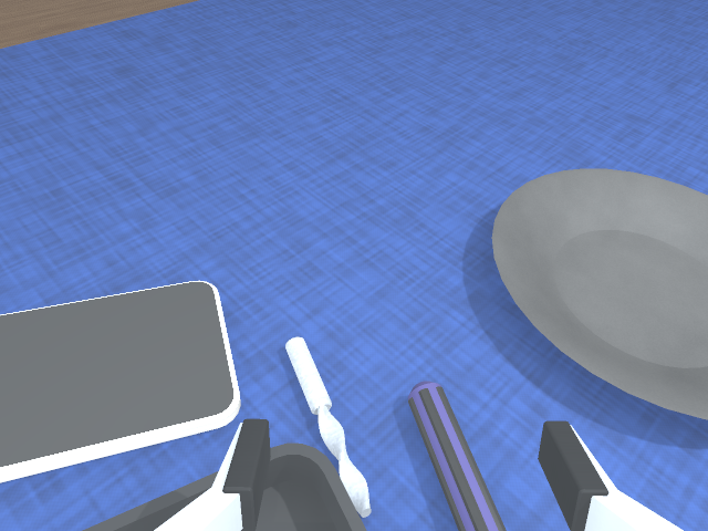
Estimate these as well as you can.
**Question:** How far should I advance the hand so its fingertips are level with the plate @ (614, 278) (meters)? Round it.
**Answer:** 0.14m

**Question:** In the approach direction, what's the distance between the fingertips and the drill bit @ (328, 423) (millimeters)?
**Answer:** 52mm

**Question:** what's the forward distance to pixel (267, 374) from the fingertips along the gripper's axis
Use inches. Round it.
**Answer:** 3in

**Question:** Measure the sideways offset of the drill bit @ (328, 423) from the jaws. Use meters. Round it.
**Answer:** Left 0.02m

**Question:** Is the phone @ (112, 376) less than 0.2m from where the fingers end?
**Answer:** Yes

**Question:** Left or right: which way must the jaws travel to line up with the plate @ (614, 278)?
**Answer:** Right

